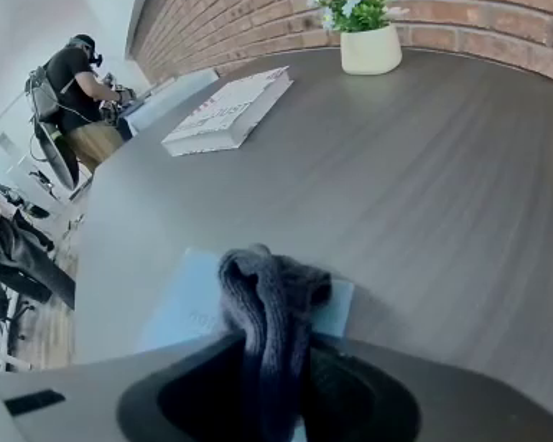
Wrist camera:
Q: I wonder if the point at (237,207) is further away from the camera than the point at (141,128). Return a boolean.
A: False
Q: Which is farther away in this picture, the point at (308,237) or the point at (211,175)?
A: Depth comparison of the point at (308,237) and the point at (211,175): the farther is the point at (211,175).
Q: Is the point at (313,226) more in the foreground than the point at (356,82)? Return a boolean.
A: True
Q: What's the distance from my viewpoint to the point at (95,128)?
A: Measured from the camera, the point at (95,128) is 107 cm away.
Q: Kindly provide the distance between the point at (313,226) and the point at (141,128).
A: As the crow flies, the point at (313,226) to the point at (141,128) is 134 cm.
